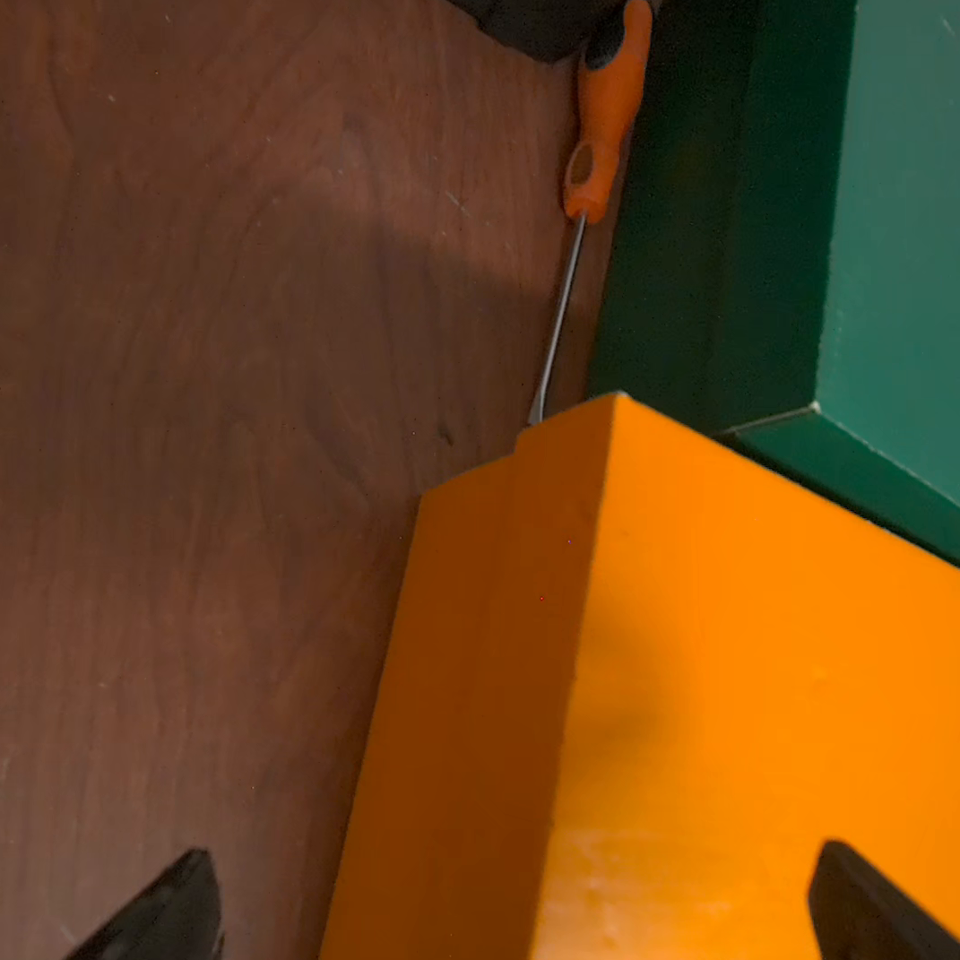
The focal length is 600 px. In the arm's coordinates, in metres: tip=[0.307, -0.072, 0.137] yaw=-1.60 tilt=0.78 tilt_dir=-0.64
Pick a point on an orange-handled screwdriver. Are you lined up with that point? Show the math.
Orange-handled screwdriver: pixel (614, 60)
Where the gripper would land if lowered vertically: (339, 730)
Error right in the picture ≈ 0.099 m
Error up in the picture ≈ 0.256 m
Picture right, in the arm's axes = (cos(yaw), sin(yaw)) = (cos(-1.60), sin(-1.60)) = (-0.029, -1.000)
Picture up, in the arm's axes = (-sin(yaw), cos(yaw)) = (1.000, -0.029)
Move = error right × picture right + error up × picture up = 0.099 × (-0.029, -1.000) + 0.256 × (1.000, -0.029) = (0.253, -0.106) m
Target = tip + move = (0.307, -0.072) + (0.253, -0.106) = (0.560, -0.178) m
Length of the move = √(0.253² + (-0.106)²) = 0.274 m
Lined up (within 0.02 m)? 0.274 ≥ 0.02, so no
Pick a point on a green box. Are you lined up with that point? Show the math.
Green box: pixel (901, 288)
Where the gripper would land if lowered vertically: (339, 730)
Error right in the picture ≈ 0.128 m
Error up in the picture ≈ 0.124 m
Picture right, in the arm's axes = (cos(yaw), sin(yaw)) = (cos(-1.60), sin(-1.60)) = (-0.029, -1.000)
Picture up, in the arm's axes = (-sin(yaw), cos(yaw)) = (1.000, -0.029)
Move = error right × picture right + error up × picture up = 0.128 × (-0.029, -1.000) + 0.124 × (1.000, -0.029) = (0.120, -0.132) m
Target = tip + move = (0.307, -0.072) + (0.120, -0.132) = (0.427, -0.204) m
Length of the move = √(0.120² + (-0.132)²) = 0.178 m
Lined up (within 0.02 m)? 0.178 ≥ 0.02, so no
